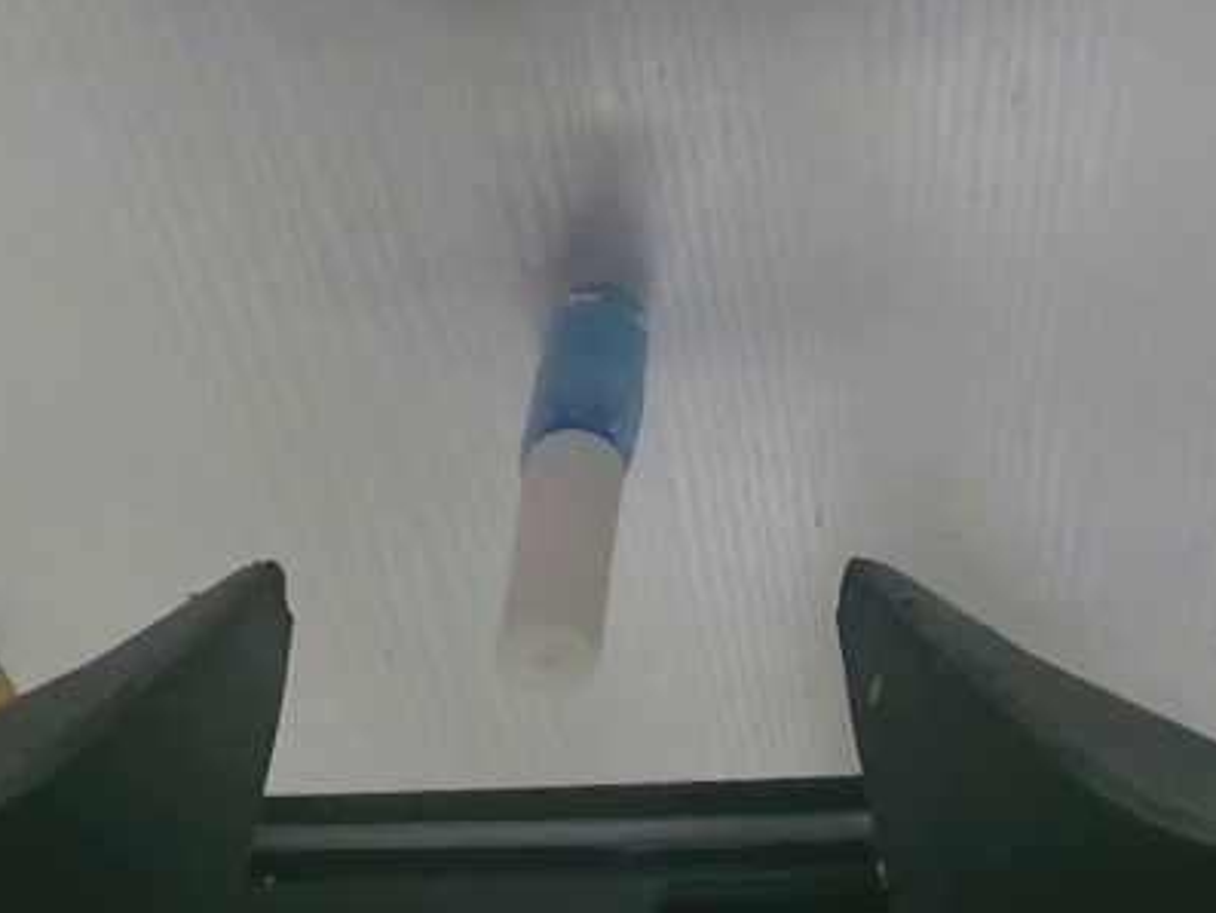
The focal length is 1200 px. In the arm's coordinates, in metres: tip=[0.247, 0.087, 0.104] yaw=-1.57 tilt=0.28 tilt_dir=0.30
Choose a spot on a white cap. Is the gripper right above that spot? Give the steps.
White cap: pixel (574, 473)
Spot straight below the gripper: (610, 253)
Gap right in the picture ≈ -0.002 m
Gap up in the picture ≈ -0.012 m
Picture right, in the arm's axes = (cos(yaw), sin(yaw)) = (cos(-1.57), sin(-1.57)) = (0.001, -1.000)
Picture up, in the arm's axes = (-sin(yaw), cos(yaw)) = (1.000, 0.001)
Move = gap right * picture right + gap up * picture up = -0.002 * (0.001, -1.000) + (-0.012) * (1.000, 0.001) = (-0.012, 0.002) m
New position = tip + move = (0.247, 0.087) + (-0.012, 0.002) = (0.235, 0.089) m
Length of the move = sqrt((-0.012)^2 + 0.002^2) = 0.012 m
Lined up (within 0.02 m)? 0.012 < 0.02, so yes
